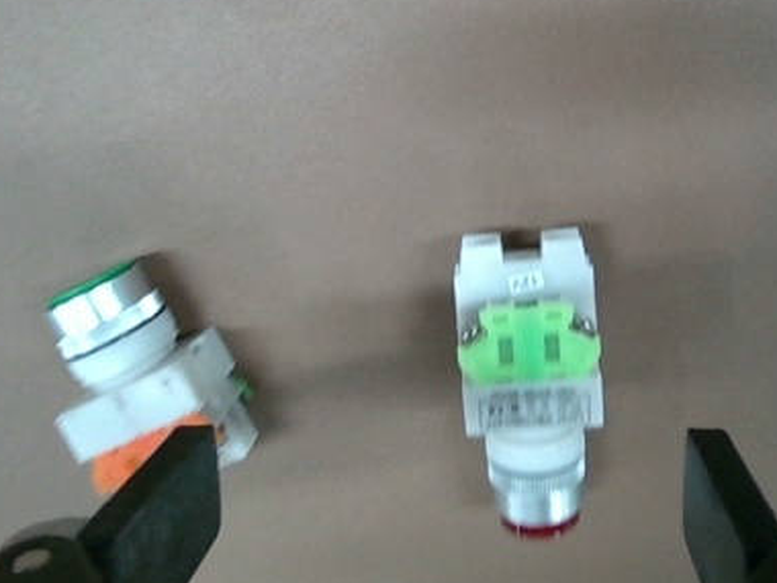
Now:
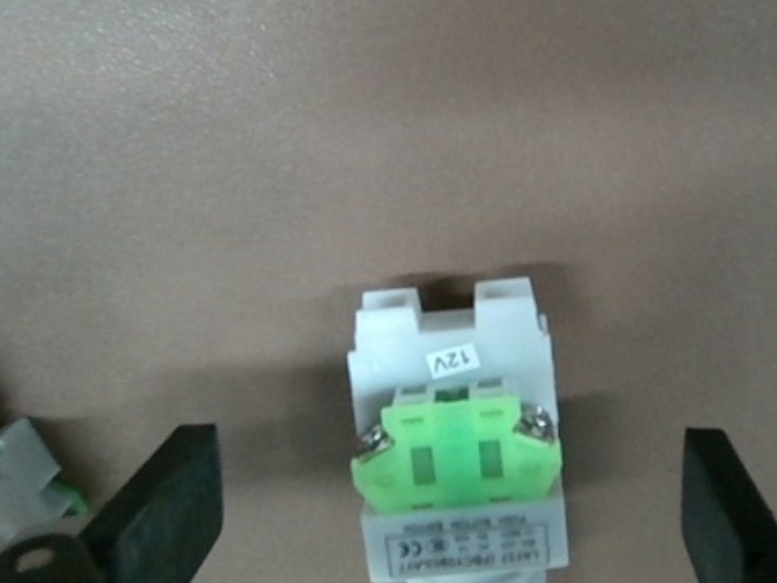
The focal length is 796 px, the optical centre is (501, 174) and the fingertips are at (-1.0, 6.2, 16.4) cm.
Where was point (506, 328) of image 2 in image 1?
[563, 260]
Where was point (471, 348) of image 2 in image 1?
[539, 273]
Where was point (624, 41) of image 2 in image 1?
[647, 66]
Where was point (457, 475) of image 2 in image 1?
[529, 358]
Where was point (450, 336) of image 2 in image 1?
[525, 265]
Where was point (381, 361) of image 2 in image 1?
[476, 281]
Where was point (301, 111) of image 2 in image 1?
[418, 110]
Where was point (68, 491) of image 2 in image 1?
[240, 380]
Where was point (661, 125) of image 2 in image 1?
[672, 124]
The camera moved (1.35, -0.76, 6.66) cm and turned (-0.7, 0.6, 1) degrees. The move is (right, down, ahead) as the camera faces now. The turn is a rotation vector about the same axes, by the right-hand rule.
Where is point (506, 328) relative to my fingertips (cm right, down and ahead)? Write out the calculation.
Same point in image 1: (563, 260)
Lens distortion: small
Without the rotation = (563, 260) rotated by (0.7, -0.6, -1) degrees = (556, 249)
Disparity in y = 249 − 328 = -79 px
Pixels from centre = 249 − 174 = 75 px
Depth = (focal length × move down − pixels from centre × move ahead) ÷ disparity = (796 × (-0.76) − 75 × 6.66) ÷ (-79) = (-604.96 − 499.5) ÷ (-79) = -1104.46 ÷ (-79) = 14.0 cm
Right of the camera = (x − centre x) × depth ÷ focal length = (506 − 501) × 14.0 ÷ 796 = 0.1 cm
Down from the camera = (y − centre y) × depth ÷ focal length = (328 − 174) × 14.0 ÷ 796 = 2.7 cm
From the fingertips = (right, down, depth) − fingertips = (0.1, 2.7, 14.0) − (-1.0, 6.2, 16.4) = (1.1, -3.5, -2.4) cm
If I closed now, would that point be between the fingertips? no
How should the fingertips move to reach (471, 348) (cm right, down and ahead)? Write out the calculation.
Same point in image 1: (539, 273)
Lens distortion: small
Without the rotation = (539, 273) rotated by (0.7, -0.6, -1) degrees = (532, 262)
Disparity in y = 262 − 348 = -86 px
Pixels from centre = 262 − 174 = 88 px
Depth = (focal length × move down − pixels from centre × move ahead) ÷ disparity = (796 × (-0.76) − 88 × 6.66) ÷ (-86) = (-604.96 − 586.08) ÷ (-86) = -1191.04 ÷ (-86) = 13.8 cm
Right of the camera = (x − centre x) × depth ÷ focal length = (471 − 501) × 13.8 ÷ 796 = -0.5 cm
Down from the camera = (y − centre y) × depth ÷ focal length = (348 − 174) × 13.8 ÷ 796 = 3.0 cm
From the fingertips = (right, down, depth) − fingertips = (-0.5, 3.0, 13.8) − (-1.0, 6.2, 16.4) = (0.5, -3.2, -2.6) cm
If I closed now, would that point be between the fingertips? no
